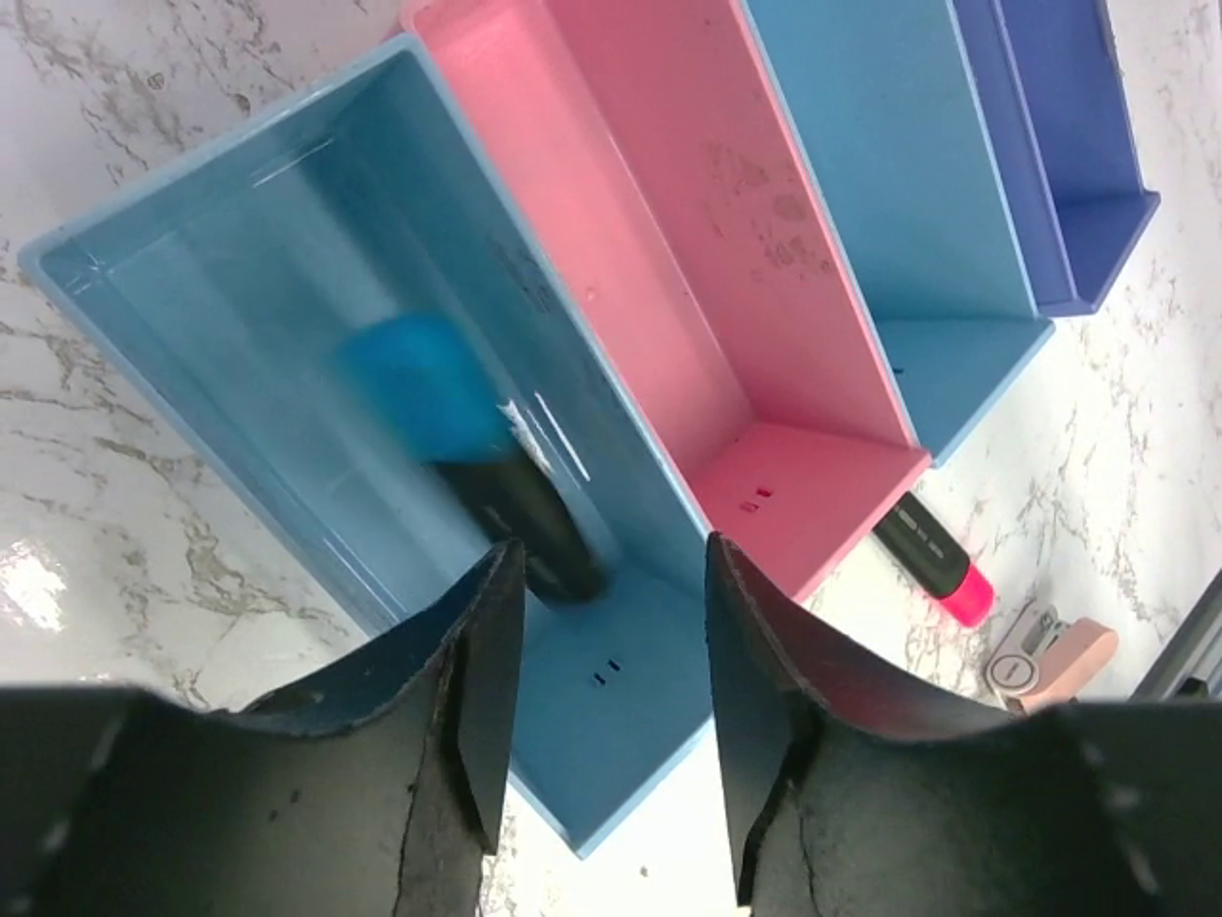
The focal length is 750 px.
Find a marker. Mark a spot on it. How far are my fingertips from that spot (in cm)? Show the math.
Where the fingertips would meet: pixel (613, 554), depth ≈ 14.9 cm
Marker: pixel (909, 533), depth ≈ 32.9 cm
Ahead = object depth − fingertip depth = 32.9 − 14.9 = 18.0 cm
Right of the fingertips ≈ 12.8 cm
Down from the fingertips ≈ 1.4 cm
Total distance = √(ahead² + right² + down²) = √(18.0² + 12.8² + 1.4²) = 22.1 cm
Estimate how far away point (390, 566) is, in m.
0.22
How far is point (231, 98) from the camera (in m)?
0.18
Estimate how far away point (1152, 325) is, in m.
0.45
